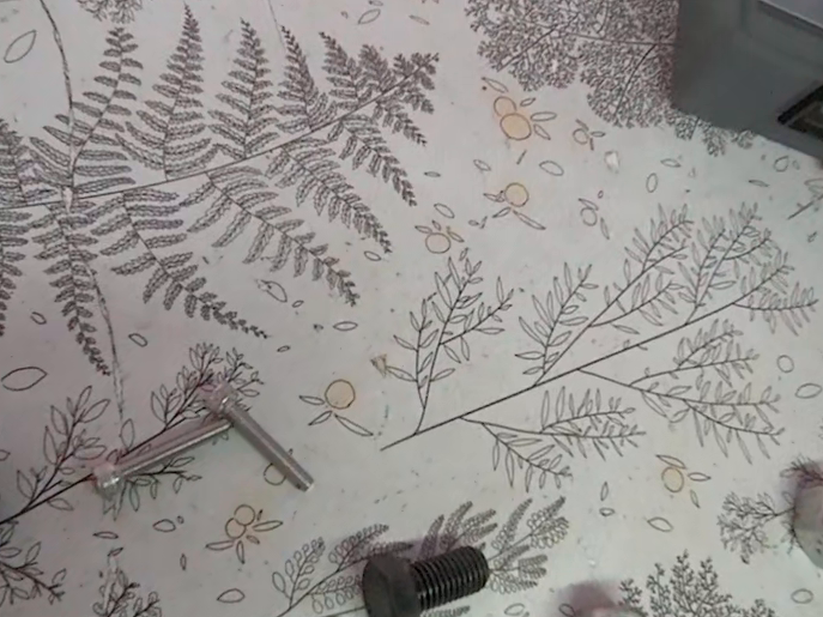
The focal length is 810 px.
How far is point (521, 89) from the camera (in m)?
0.28
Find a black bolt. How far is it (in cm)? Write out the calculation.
Position in the image: (406, 588)
Endpoints: (363, 600), (480, 589)
Size in the image = sqrt((480 - 363)**2 + (600 - 589)**2) = 118 px
Physical size ~ 3.1 cm
Distance from the camera = focal length * physical size / size in the image = 810 * 3.1 / 118 = 21.3 cm
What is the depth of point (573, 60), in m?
0.28
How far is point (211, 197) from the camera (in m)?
0.23
